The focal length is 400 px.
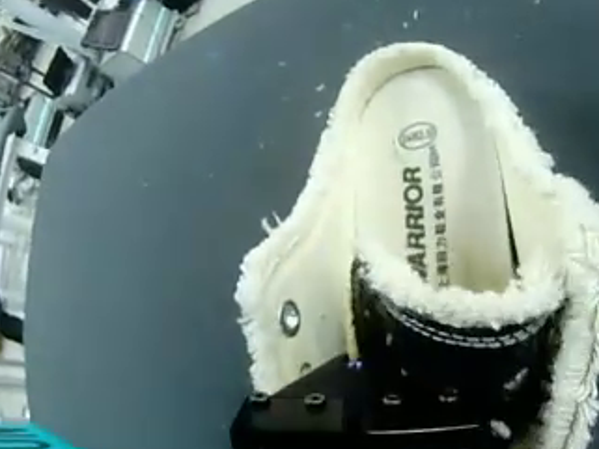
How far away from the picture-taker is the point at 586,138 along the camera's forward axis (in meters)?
0.142

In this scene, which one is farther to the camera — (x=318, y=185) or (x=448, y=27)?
(x=448, y=27)

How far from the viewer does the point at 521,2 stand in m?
0.174

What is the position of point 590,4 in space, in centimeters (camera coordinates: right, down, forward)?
(15.8, -12.5, 15.0)

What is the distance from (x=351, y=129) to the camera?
0.160 meters

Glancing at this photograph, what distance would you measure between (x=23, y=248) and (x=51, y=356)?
273.0 centimetres

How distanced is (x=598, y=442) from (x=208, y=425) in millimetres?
215

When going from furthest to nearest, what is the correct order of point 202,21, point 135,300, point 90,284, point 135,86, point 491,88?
point 202,21, point 135,86, point 90,284, point 135,300, point 491,88

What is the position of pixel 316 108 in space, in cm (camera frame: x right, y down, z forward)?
(0.9, -7.0, 23.2)

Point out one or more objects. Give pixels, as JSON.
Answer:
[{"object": "black tongue", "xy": [454, 323]}]

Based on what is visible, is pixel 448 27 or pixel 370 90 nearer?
pixel 370 90

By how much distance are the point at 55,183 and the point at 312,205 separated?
473 mm

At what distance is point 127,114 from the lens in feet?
1.229

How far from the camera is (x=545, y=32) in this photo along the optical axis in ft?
0.534

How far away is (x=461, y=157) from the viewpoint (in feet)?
0.465

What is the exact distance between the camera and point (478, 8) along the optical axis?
7.42 inches

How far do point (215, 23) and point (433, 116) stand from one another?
26.8cm

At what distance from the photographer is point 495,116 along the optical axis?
4.59 inches
